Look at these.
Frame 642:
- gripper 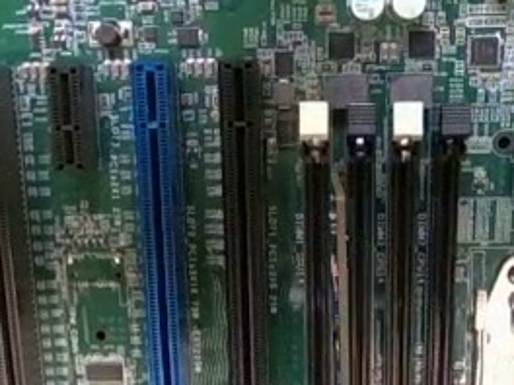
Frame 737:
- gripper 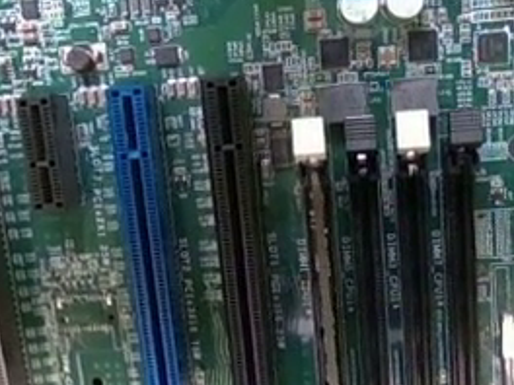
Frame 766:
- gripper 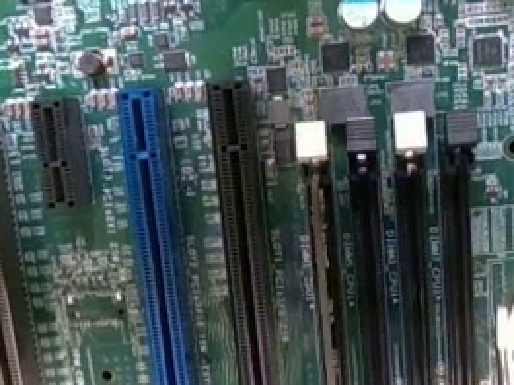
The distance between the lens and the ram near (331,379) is 0.181 metres.
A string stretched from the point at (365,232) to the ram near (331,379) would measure 0.037 metres.
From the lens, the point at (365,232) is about 0.176 metres away.
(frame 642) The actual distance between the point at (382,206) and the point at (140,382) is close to 0.079 metres.
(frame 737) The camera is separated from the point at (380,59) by 0.167 metres.
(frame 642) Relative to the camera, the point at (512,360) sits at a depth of 0.189 metres.
